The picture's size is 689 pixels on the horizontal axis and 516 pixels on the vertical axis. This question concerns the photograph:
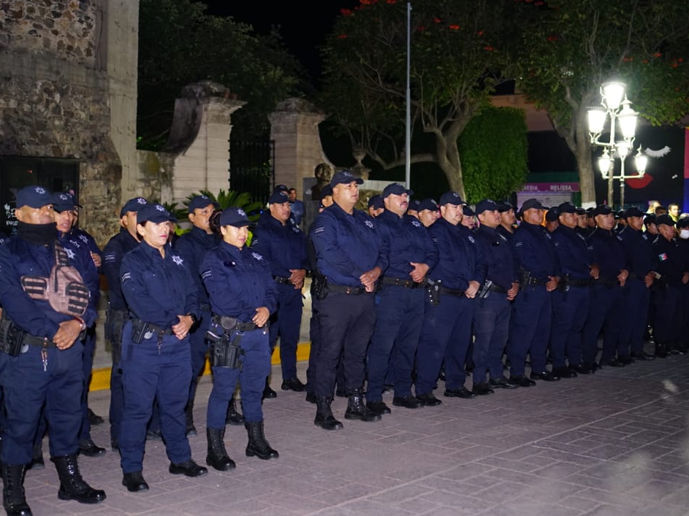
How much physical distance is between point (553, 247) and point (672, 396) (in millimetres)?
2202

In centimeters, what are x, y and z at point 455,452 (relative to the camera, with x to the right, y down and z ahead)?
(88, 154, 739)

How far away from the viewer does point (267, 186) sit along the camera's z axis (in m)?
20.2

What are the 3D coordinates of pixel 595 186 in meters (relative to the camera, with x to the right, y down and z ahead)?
(11.85, -3.38, 43.88)

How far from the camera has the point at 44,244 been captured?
611 cm

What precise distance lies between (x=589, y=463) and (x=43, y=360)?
13.3ft

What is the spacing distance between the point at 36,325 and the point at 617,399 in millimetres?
6217

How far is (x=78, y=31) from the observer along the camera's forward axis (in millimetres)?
14998

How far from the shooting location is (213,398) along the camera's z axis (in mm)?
7117

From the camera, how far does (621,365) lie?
12.0m

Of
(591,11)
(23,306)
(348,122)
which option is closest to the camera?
(23,306)

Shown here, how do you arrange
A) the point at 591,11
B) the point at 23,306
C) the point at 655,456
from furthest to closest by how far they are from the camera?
the point at 591,11 > the point at 655,456 > the point at 23,306

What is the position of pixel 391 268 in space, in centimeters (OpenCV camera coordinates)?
(46, 11, 908)

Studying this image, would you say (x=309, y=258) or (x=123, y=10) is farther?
(x=123, y=10)

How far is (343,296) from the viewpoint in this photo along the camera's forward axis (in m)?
8.32

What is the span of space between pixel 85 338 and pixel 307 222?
425 inches

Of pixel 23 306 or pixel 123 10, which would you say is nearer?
pixel 23 306

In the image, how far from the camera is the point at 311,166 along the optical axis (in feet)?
66.2

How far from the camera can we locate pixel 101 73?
15.4 m

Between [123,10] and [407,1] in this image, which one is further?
[407,1]

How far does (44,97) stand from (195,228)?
276 inches

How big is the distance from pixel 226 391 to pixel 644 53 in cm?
2499

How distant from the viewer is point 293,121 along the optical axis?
19.8 metres
